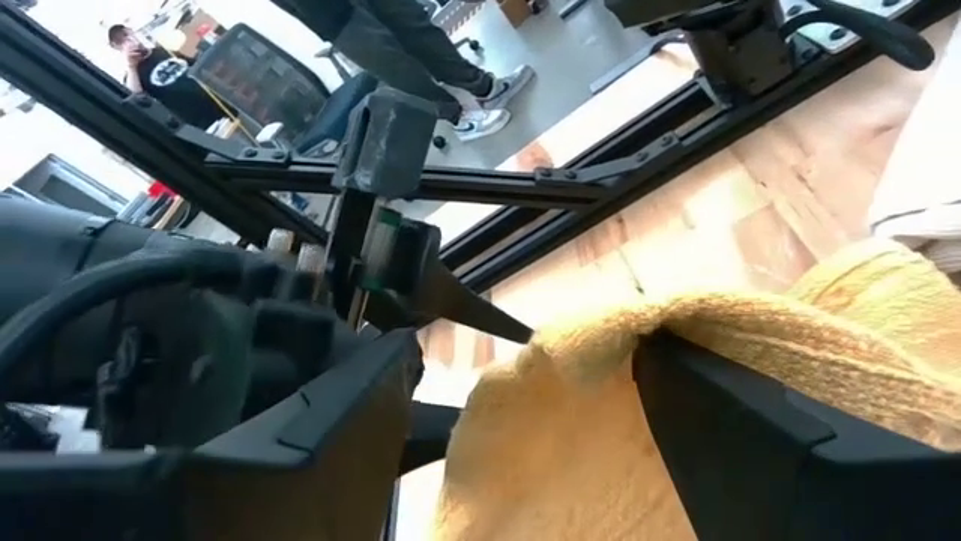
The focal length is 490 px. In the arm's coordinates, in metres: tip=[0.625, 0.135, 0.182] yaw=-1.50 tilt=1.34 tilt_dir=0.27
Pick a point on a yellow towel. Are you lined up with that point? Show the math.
Yellow towel: pixel (602, 338)
Where the gripper would land, going straight down: (526, 354)
Gap right in the picture ~ 0.019 m
Gap up in the picture ~ -0.007 m, after correcting for the viewing angle (in raw pixels, the point is above the landing spot)
Picture right, in the arm's axes = (cos(yaw), sin(yaw)) = (cos(-1.50), sin(-1.50)) = (0.071, -0.997)
Picture up, in the arm's axes = (-sin(yaw), cos(yaw)) = (0.997, 0.071)
Move = gap right * picture right + gap up * picture up = 0.019 * (0.071, -0.997) + (-0.007) * (0.997, 0.071) = (-0.006, -0.019) m
Target = tip + move = (0.625, 0.135) + (-0.006, -0.019) = (0.619, 0.116) m
Length of the move = sqrt((-0.006)**2 + (-0.019)**2) = 0.01992 m
Lined up (within 0.02 m)? 0.01992 < 0.02, so yes
